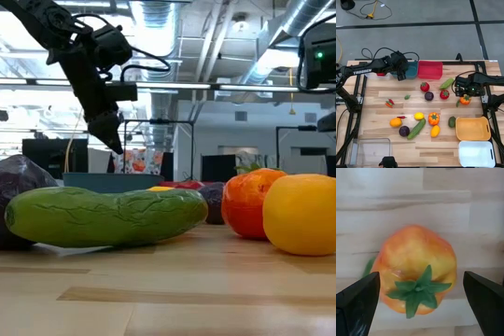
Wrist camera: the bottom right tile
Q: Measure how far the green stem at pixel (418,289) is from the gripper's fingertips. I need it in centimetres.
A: 1.0 cm
